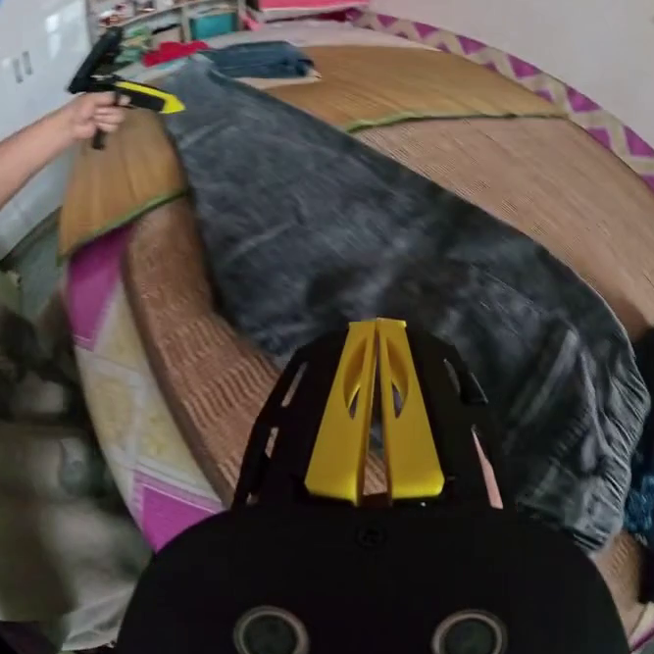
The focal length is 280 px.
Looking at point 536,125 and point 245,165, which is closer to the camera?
point 245,165

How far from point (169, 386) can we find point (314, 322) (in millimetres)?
229

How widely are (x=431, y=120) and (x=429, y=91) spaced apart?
390 millimetres

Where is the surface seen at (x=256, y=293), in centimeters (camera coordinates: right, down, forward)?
(-10.5, -4.8, 40.5)

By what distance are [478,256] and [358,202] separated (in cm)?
24.8

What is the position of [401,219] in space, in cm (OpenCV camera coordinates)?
(13.3, -20.0, 47.3)

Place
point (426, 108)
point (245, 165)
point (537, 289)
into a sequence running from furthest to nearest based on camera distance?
point (426, 108) > point (245, 165) > point (537, 289)

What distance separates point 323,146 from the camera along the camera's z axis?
580mm

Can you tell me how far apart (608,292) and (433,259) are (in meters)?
0.507

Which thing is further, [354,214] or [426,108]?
[426,108]

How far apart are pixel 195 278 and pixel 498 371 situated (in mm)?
489

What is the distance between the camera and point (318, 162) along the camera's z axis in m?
0.556

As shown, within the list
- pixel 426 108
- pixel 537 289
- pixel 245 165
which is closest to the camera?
pixel 537 289

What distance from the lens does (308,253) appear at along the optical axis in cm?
44.7

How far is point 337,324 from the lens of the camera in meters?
0.382

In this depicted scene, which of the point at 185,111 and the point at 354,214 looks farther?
the point at 185,111

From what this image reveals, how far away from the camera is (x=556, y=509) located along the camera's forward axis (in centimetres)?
22.8

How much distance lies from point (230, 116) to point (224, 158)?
247 mm

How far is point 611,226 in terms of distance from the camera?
0.589 metres

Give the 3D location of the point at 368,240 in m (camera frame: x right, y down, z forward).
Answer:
(0.068, -0.148, 0.456)

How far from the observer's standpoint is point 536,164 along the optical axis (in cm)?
70.4

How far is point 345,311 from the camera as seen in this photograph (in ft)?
1.299

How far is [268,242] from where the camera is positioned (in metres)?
0.453
